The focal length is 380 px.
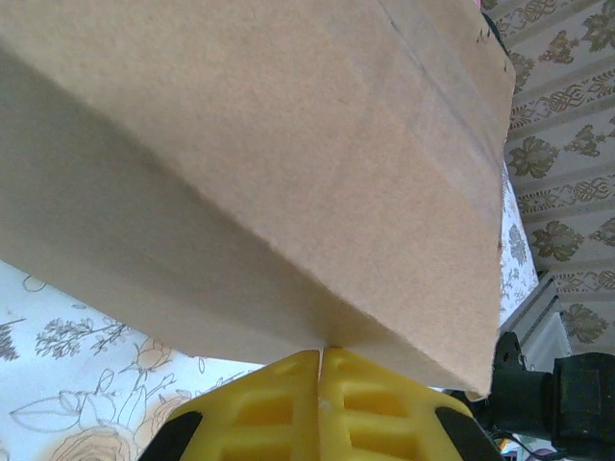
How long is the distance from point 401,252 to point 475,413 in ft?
1.185

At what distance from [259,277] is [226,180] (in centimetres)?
2.2

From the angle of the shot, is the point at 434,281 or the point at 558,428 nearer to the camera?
the point at 434,281

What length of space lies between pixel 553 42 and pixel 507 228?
0.284 metres

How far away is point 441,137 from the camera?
0.096 meters

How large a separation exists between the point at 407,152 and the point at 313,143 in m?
0.028

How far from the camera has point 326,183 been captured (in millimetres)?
67

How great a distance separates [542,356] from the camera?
53.0cm

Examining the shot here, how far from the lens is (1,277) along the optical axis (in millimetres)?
162

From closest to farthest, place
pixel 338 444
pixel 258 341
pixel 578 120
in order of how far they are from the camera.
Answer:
pixel 338 444
pixel 258 341
pixel 578 120

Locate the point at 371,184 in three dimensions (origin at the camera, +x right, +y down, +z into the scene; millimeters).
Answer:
(12, -9, 75)

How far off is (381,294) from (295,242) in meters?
0.022

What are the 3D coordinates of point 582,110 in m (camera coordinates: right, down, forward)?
(0.397, -0.175, 0.540)

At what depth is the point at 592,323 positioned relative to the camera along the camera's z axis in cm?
59.1

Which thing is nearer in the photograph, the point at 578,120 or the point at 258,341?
the point at 258,341

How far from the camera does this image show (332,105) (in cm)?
7.1

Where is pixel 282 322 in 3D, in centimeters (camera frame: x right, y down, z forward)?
(-0.7, 2.2, 8.9)

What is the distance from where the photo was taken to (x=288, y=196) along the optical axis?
0.201 feet

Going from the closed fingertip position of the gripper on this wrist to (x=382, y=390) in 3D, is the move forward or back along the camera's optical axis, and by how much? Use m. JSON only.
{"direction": "back", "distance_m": 0.023}

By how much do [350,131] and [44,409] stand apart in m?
0.184

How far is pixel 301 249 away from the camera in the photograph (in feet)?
0.202

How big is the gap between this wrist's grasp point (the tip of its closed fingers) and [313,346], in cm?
0.6

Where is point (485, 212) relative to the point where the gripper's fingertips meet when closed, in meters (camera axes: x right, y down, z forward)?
(0.047, -0.039, 0.010)

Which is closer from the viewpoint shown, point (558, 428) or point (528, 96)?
point (558, 428)

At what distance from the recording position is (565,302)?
2.008 ft

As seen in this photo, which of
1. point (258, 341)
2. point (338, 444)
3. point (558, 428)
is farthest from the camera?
point (558, 428)

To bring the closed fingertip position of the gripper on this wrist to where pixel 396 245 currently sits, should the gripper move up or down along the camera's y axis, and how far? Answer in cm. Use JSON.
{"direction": "up", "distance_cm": 3.1}
